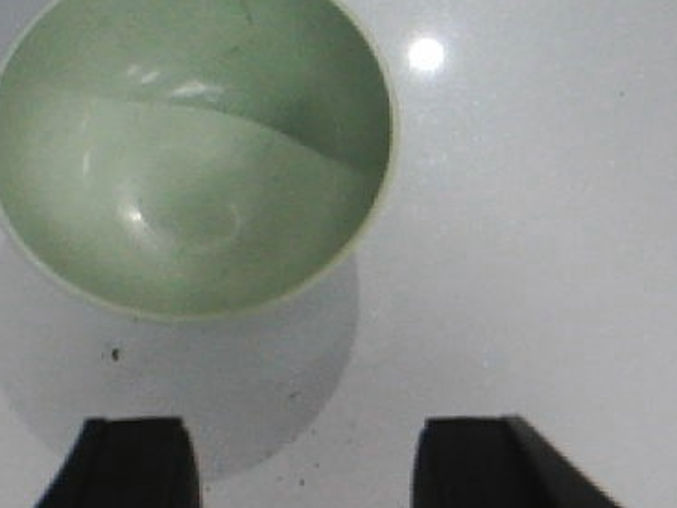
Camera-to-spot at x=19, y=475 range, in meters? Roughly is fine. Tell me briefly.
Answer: Estimated at 0.31 m.
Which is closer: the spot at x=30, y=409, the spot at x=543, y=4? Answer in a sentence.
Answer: It looks like the spot at x=30, y=409 is nearer.
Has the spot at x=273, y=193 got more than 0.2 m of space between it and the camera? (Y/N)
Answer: Y.
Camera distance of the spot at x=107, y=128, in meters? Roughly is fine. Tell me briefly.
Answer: Somewhere near 0.33 m.
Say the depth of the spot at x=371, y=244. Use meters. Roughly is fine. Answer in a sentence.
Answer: It's about 0.34 m away.
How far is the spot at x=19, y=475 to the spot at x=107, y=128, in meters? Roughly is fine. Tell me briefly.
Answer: About 0.13 m apart.
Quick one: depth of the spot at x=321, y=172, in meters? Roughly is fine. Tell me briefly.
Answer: 0.33 m or so.
